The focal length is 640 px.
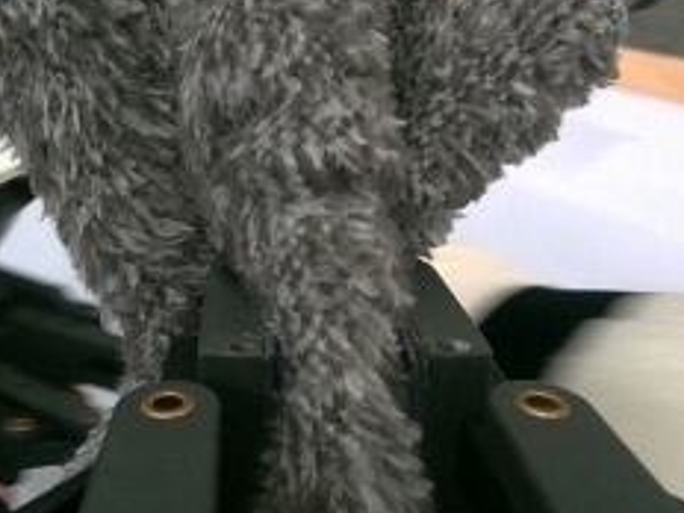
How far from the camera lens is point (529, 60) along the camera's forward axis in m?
0.10

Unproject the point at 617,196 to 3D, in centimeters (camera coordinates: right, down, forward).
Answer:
(14.2, -3.1, 35.4)

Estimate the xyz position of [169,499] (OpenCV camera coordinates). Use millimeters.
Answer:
(-15, 22, 55)

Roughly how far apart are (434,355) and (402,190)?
1.10 inches

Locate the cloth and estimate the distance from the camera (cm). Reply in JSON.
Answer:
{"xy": [290, 104], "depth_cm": 8.6}

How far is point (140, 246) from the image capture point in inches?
3.70

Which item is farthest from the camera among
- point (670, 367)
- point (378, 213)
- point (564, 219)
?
point (564, 219)

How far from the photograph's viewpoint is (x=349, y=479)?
0.07 metres

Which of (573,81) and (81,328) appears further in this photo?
(81,328)

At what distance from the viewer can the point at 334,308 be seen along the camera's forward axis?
8.1 centimetres

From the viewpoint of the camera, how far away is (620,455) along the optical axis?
66mm

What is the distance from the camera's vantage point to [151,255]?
0.310 ft

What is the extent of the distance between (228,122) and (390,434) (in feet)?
0.15

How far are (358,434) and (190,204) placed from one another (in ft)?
0.14

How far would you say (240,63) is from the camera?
8.7 cm

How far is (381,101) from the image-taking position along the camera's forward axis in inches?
3.57
